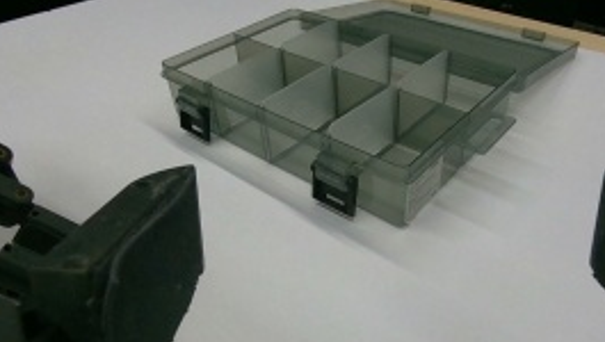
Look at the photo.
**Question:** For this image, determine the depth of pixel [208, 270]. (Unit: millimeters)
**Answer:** Approx. 243 millimeters

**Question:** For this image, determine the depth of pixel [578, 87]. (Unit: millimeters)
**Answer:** Approx. 352 millimeters

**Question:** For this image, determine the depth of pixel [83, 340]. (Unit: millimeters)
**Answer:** Approx. 65 millimeters

